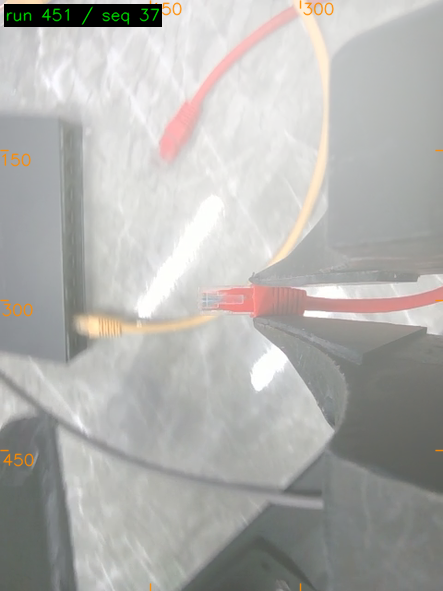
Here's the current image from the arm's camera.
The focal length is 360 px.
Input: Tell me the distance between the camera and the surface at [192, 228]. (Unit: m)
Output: 0.235 meters
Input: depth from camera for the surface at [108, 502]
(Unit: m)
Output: 0.303 meters
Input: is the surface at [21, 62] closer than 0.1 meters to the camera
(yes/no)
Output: No
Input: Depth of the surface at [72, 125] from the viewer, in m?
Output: 0.225 meters
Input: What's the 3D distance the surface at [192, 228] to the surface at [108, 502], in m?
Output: 0.241 meters
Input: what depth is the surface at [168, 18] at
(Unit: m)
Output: 0.210 meters
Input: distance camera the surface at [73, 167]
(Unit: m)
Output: 0.233 meters
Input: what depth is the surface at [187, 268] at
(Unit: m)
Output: 0.242 meters
